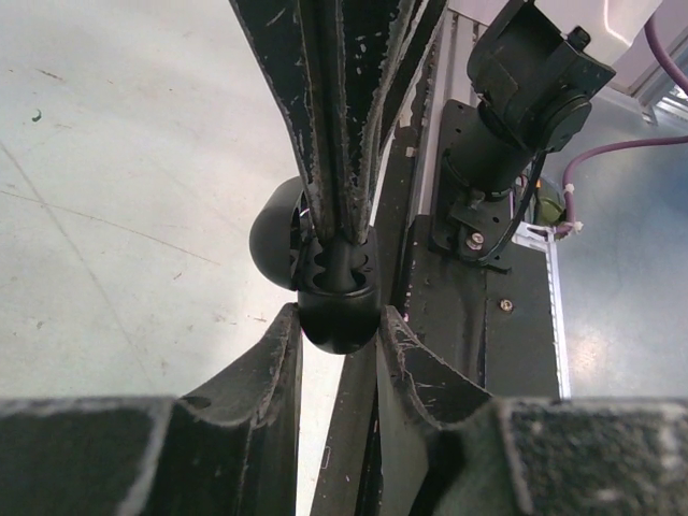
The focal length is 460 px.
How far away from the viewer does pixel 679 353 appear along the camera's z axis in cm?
37.4

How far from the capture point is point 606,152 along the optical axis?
52.1 cm

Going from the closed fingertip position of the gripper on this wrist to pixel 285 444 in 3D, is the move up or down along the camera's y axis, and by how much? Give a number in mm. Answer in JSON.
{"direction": "down", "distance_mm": 17}

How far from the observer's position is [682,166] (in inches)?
21.85

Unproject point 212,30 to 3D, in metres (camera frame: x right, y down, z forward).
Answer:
(-0.124, -0.215, 0.437)

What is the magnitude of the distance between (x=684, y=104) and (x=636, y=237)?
0.34m

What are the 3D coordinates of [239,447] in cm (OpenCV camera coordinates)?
(-1.2, 2.1, 5.1)

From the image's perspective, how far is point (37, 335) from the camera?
246 millimetres

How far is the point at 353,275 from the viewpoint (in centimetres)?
12.7

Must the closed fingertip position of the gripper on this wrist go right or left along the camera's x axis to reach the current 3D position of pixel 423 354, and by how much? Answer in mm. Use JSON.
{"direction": "right", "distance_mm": 17}

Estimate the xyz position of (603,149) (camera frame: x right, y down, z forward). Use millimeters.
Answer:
(292, -122, 511)

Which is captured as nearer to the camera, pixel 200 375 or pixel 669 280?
pixel 200 375

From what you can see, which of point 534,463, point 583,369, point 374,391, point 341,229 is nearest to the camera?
point 534,463

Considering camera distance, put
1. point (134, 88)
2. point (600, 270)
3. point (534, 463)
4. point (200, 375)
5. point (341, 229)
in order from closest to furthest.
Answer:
point (534, 463) → point (341, 229) → point (200, 375) → point (134, 88) → point (600, 270)

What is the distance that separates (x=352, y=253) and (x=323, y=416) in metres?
0.17

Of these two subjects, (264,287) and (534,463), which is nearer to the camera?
(534,463)

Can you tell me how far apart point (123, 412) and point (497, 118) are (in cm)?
36.1

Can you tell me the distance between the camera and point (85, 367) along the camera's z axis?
24.4 cm

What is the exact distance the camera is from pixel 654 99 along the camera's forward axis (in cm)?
61.2

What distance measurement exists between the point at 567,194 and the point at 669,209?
0.15 m

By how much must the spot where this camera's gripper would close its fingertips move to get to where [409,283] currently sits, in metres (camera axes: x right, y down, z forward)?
(0.047, 0.000, 0.185)

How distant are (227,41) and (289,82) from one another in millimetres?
389

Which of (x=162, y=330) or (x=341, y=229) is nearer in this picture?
(x=341, y=229)

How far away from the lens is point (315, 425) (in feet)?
0.86

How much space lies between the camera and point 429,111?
46.4 centimetres

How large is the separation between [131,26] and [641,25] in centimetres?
39.4

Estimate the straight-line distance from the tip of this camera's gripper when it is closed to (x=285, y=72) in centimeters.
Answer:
7.9
